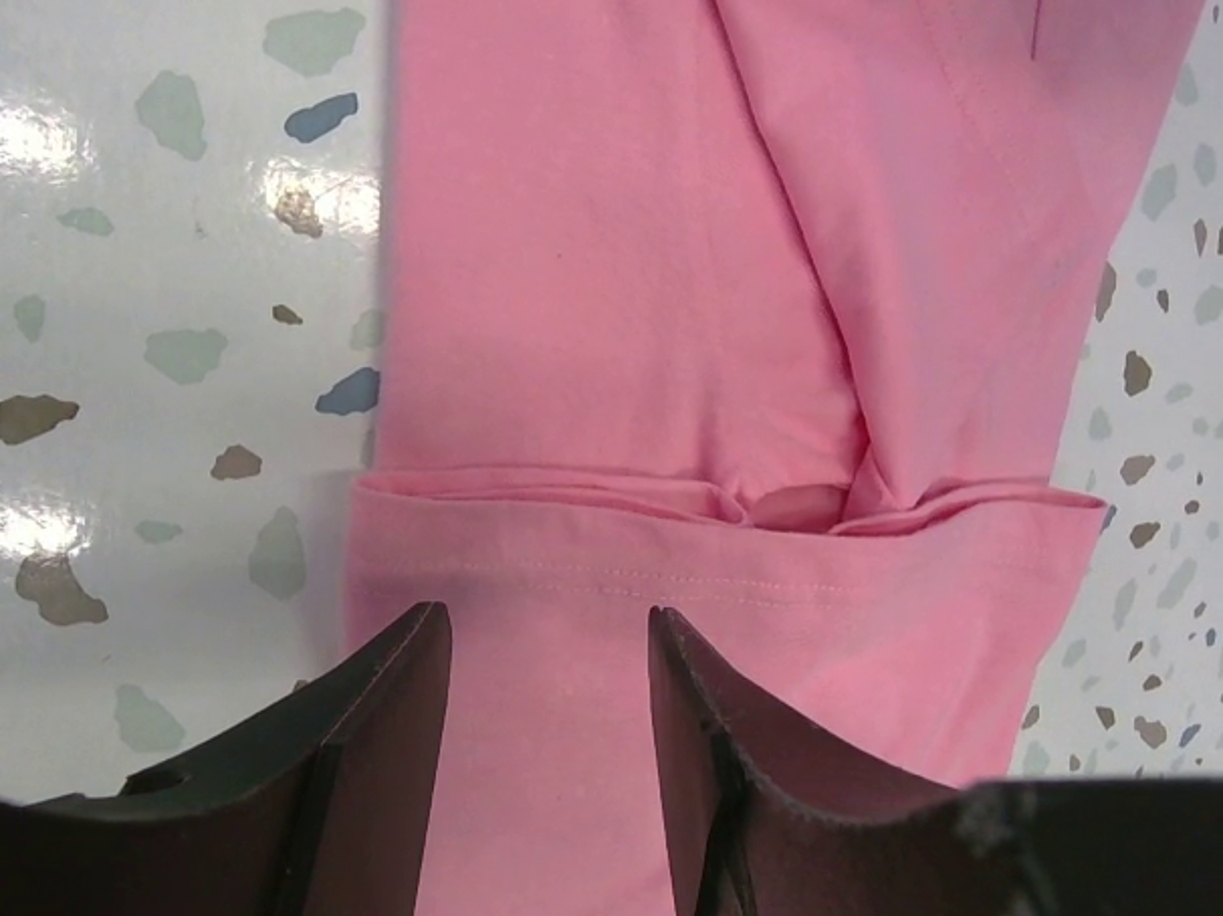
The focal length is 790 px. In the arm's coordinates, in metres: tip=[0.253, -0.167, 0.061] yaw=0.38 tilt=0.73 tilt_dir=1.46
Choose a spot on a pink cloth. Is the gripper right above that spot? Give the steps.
Pink cloth: at (749, 263)
Spot straight below the gripper: (488, 563)
Offset right in the image ≈ 0.076 m
Offset up in the image ≈ 0.071 m
Image right, in the arm's axes = (cos(yaw), sin(yaw)) = (cos(0.38), sin(0.38)) = (0.929, 0.371)
Image up, in the arm's axes = (-sin(yaw), cos(yaw)) = (-0.371, 0.929)
Move = offset right × image right + offset up × image up = 0.076 × (0.929, 0.371) + 0.071 × (-0.371, 0.929) = (0.044, 0.094) m
Goal = tip + move = (0.253, -0.167) + (0.044, 0.094) = (0.297, -0.073) m
Distance to move = √(0.044² + 0.094²) = 0.104 m
Lined up (within 0.02 m)? 0.104 ≥ 0.02, so no
